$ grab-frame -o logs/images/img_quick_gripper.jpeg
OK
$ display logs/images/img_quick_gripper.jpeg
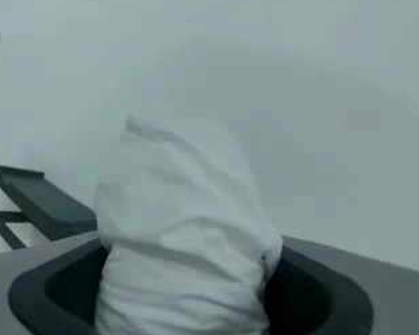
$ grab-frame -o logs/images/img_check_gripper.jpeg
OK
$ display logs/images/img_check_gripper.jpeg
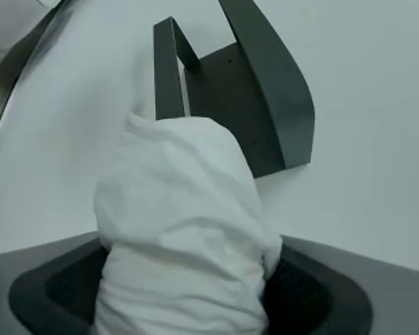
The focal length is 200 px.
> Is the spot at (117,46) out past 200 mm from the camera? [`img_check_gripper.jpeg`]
yes
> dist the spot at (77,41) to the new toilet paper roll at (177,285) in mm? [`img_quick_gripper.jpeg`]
476
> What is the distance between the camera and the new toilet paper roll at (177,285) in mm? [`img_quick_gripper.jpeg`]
73
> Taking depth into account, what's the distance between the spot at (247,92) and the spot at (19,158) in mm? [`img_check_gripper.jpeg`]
520
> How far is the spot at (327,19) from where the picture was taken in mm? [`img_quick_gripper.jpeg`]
234
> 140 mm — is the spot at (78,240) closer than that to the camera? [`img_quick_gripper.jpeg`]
yes
